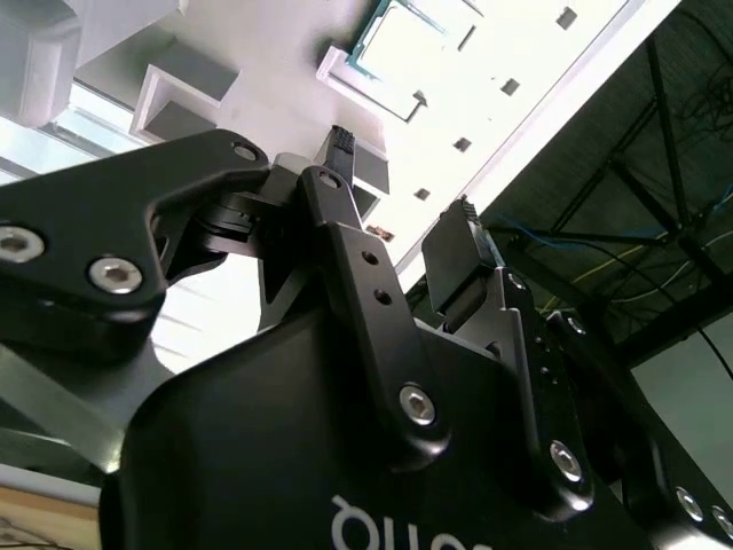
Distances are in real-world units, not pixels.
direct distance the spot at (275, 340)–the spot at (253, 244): 1.7 inches
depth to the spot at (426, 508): 2.5 inches
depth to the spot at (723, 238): 52.4 inches
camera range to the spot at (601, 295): 57.9 inches
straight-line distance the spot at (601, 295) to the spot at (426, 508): 63.0 inches
